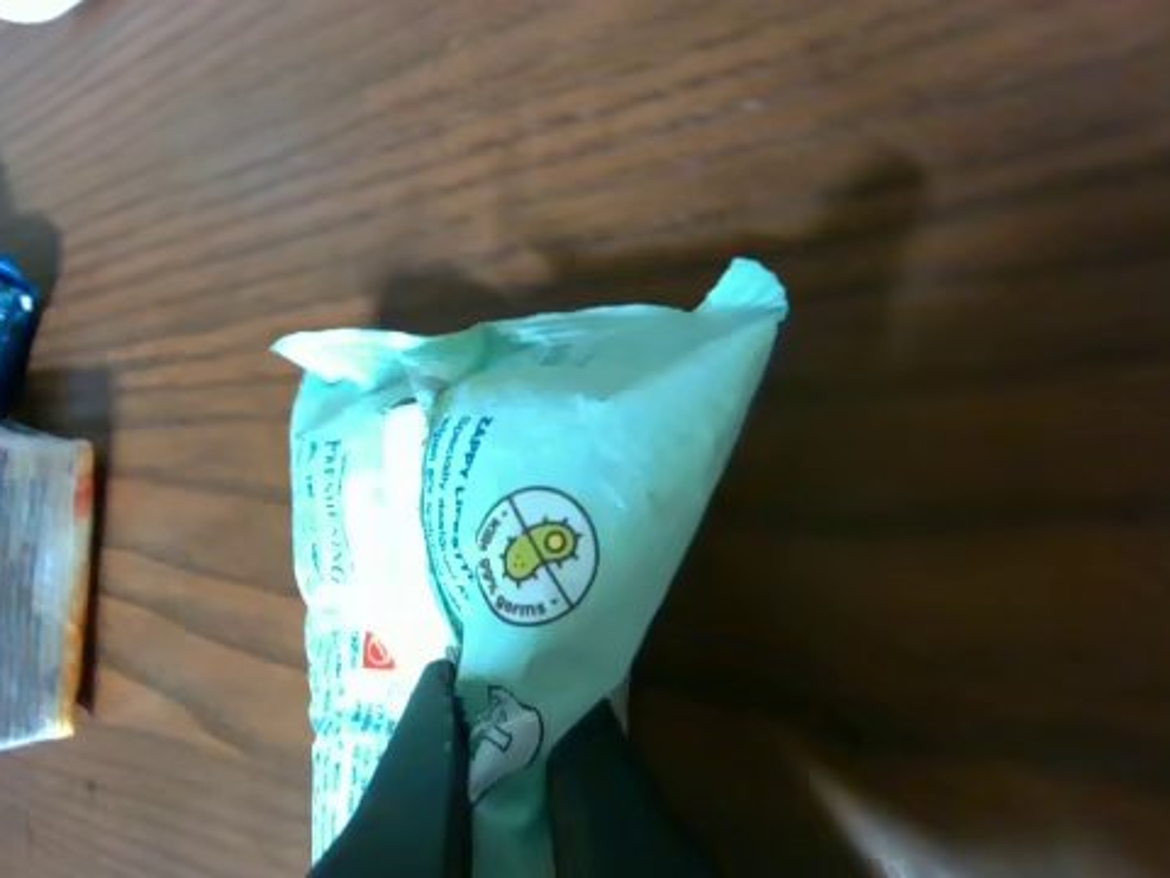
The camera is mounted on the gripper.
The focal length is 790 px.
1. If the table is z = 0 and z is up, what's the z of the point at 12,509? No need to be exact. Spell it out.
Twenty-one millimetres
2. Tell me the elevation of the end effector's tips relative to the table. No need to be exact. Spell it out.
Twenty-seven millimetres
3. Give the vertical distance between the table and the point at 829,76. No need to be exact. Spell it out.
Zero millimetres
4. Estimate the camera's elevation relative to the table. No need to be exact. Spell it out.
One hundred five millimetres
